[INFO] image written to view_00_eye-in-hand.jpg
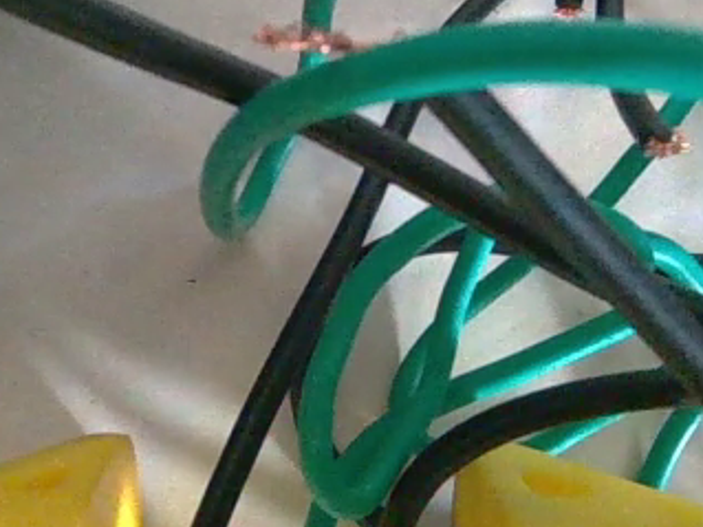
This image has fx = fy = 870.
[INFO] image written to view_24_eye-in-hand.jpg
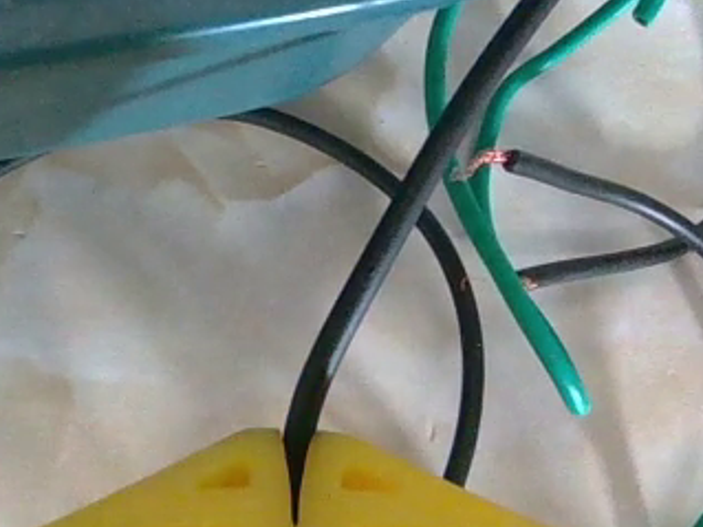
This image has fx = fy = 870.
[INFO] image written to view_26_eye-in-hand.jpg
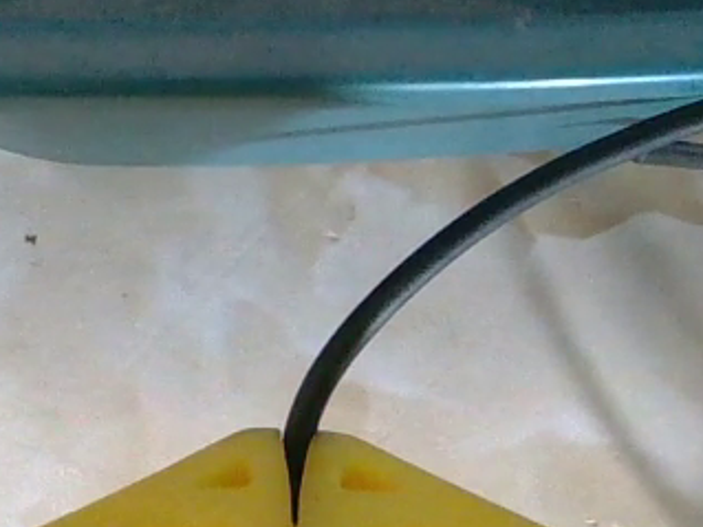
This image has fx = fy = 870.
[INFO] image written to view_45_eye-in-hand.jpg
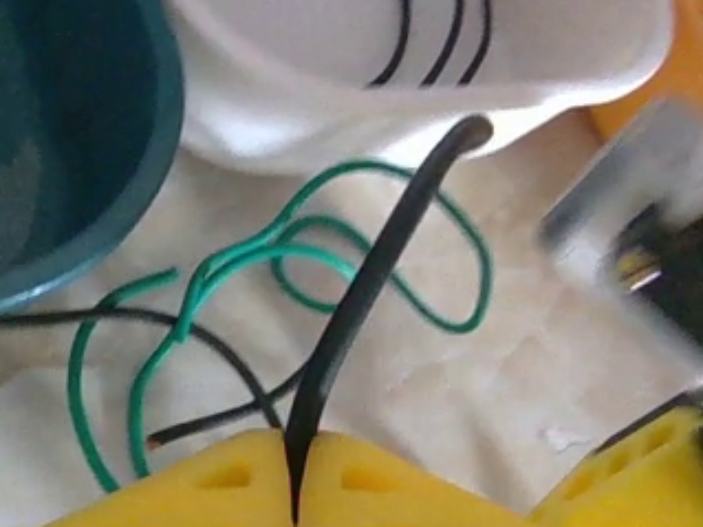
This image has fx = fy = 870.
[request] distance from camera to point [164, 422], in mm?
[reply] Around 213 millimetres
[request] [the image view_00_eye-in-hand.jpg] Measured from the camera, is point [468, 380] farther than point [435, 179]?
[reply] Yep
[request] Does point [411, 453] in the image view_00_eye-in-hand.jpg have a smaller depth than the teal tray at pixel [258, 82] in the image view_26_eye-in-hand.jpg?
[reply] Nope
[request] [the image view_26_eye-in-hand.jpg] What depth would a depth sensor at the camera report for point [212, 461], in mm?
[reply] Around 86 millimetres
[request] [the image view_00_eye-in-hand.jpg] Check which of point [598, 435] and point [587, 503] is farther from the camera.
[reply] Point [598, 435]
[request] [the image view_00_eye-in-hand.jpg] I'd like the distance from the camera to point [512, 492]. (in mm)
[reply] Around 81 millimetres
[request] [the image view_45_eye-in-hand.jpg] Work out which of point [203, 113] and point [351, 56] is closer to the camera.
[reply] Point [203, 113]
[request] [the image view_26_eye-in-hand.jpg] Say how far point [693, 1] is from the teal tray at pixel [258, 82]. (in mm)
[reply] Around 100 millimetres
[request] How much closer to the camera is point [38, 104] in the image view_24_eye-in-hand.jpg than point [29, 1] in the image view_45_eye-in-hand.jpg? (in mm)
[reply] 131 millimetres
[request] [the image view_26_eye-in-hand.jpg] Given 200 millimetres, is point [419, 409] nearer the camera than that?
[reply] Yep
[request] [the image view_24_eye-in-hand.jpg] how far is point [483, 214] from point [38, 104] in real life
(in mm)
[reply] Around 73 millimetres
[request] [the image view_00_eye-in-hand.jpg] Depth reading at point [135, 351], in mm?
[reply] Around 97 millimetres
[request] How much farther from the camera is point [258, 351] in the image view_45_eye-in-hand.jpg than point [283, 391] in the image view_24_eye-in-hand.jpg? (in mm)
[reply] 102 millimetres
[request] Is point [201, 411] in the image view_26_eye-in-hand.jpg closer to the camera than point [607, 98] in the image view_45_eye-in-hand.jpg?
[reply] Yep
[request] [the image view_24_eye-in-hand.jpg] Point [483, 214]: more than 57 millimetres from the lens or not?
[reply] Yep
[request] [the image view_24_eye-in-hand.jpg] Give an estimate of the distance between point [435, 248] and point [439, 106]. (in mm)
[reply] Around 22 millimetres
